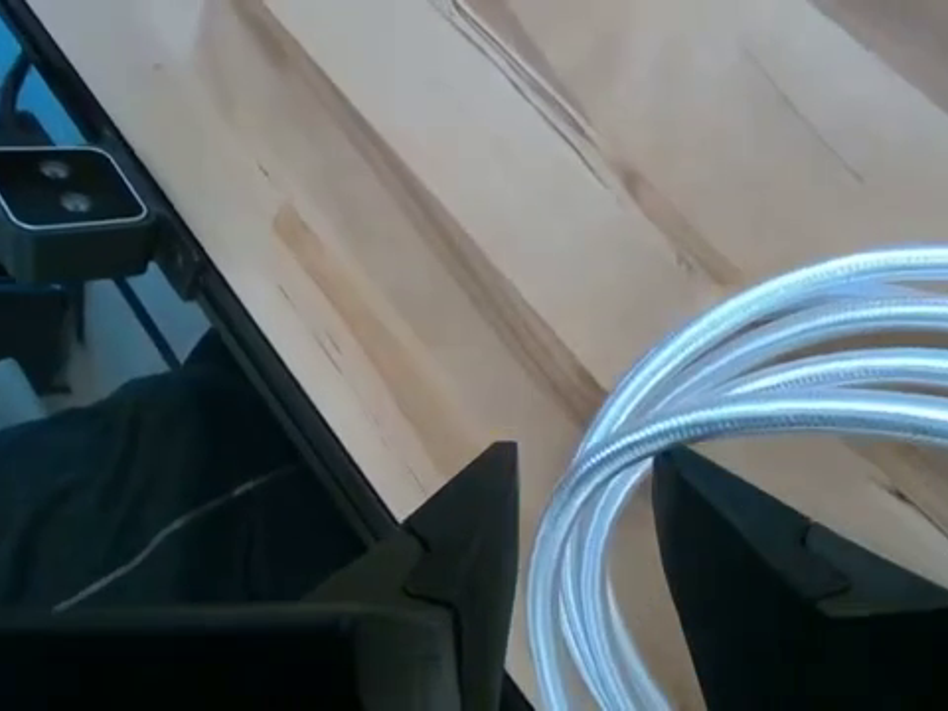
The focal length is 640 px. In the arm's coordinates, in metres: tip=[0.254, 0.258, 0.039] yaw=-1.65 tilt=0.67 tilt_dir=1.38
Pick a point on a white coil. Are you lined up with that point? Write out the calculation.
White coil: at (838, 394)
Spot straight below the gripper: (666, 420)
Offset right in the picture ≈ 0.029 m
Offset up in the picture ≈ 0.010 m
Picture right, in the arm's axes = (cos(yaw), sin(yaw)) = (cos(-1.65), sin(-1.65)) = (-0.079, -0.997)
Picture up, in the arm's axes = (-sin(yaw), cos(yaw)) = (0.997, -0.079)
Move = offset right × picture right + offset up × picture up = 0.029 × (-0.079, -0.997) + 0.010 × (0.997, -0.079) = (0.008, -0.030) m
Target = tip + move = (0.254, 0.258) + (0.008, -0.030) = (0.262, 0.228) m
Distance to move = √(0.008² + (-0.030)²) = 0.031 m
Lined up (within 0.02 m)? 0.031 ≥ 0.02, so no
